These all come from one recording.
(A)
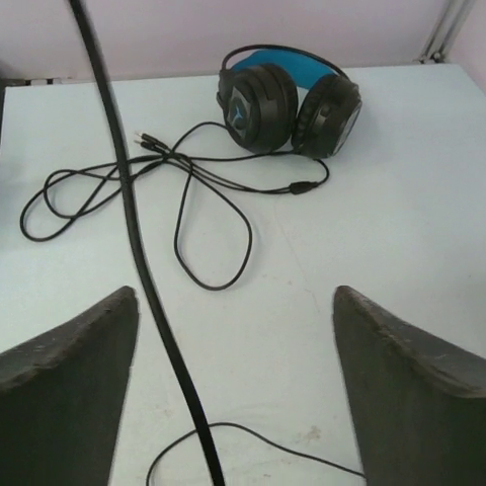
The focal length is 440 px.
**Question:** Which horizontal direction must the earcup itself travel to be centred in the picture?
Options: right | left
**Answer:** left

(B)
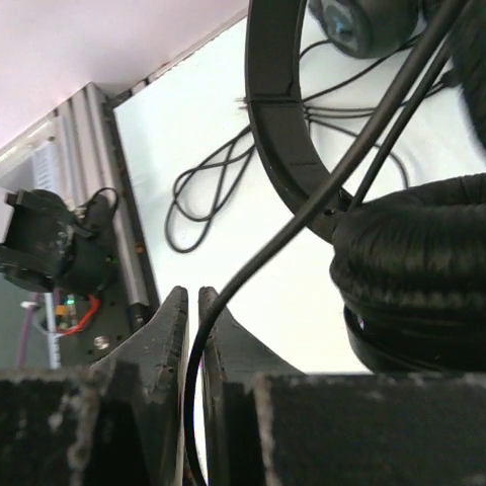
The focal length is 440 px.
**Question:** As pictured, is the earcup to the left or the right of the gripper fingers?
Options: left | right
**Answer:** right

